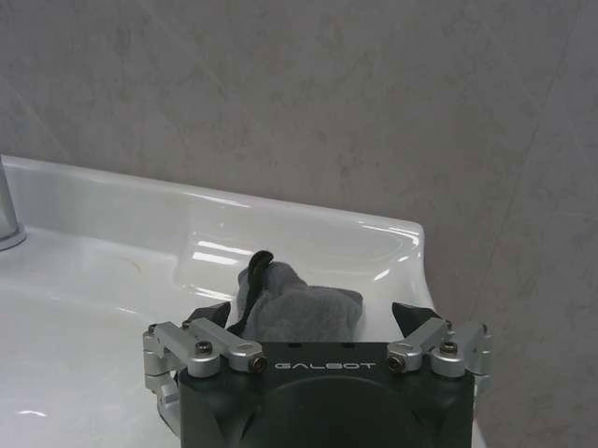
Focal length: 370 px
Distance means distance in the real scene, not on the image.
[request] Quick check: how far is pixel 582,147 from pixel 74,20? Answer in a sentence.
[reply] distance from pixel 582,147 to pixel 74,20 is roughly 465 millimetres
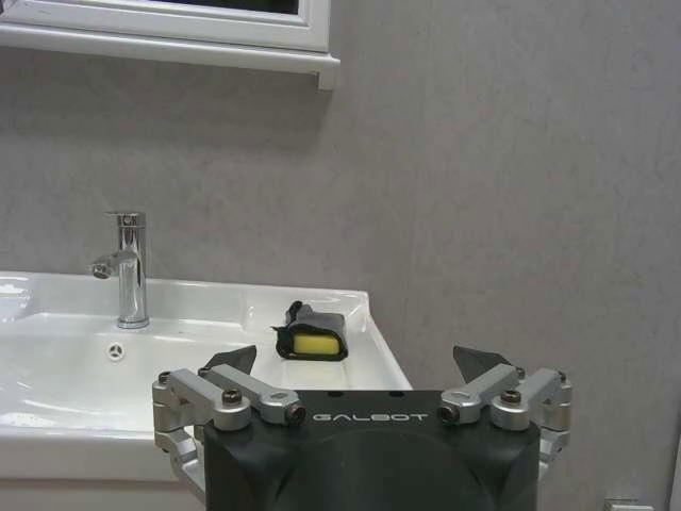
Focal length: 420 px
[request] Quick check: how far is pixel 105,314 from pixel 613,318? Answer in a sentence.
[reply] distance from pixel 105,314 to pixel 613,318 is roughly 965 millimetres
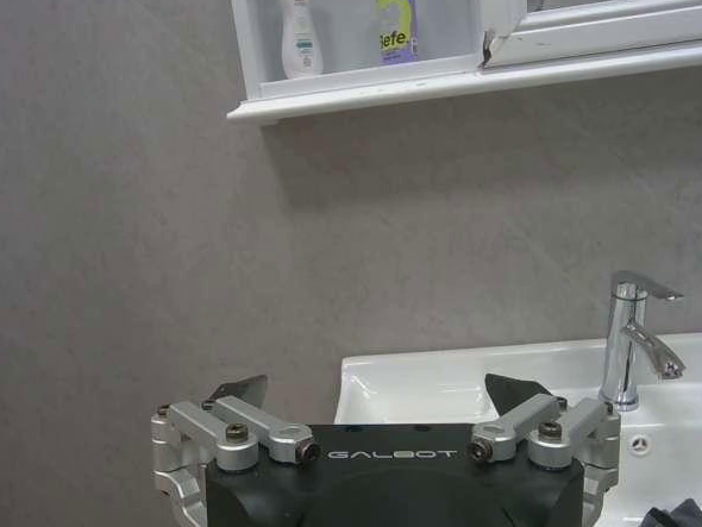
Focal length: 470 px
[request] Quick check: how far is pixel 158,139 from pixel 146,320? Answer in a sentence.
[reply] distance from pixel 158,139 to pixel 146,320 is roughly 292 millimetres
